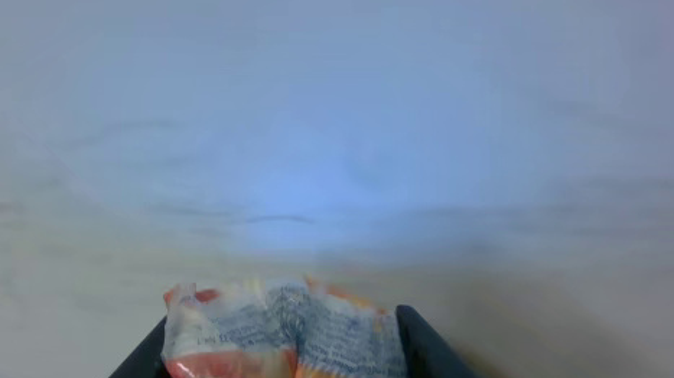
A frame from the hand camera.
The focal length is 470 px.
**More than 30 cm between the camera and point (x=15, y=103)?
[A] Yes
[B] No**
[B]

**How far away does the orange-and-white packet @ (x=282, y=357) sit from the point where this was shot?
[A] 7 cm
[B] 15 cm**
[A]

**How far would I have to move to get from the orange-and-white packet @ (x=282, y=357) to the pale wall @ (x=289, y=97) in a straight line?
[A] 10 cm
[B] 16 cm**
[A]

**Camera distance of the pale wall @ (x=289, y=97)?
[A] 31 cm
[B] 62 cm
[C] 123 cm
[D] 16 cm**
[D]

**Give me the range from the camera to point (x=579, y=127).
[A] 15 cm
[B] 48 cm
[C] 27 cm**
[A]

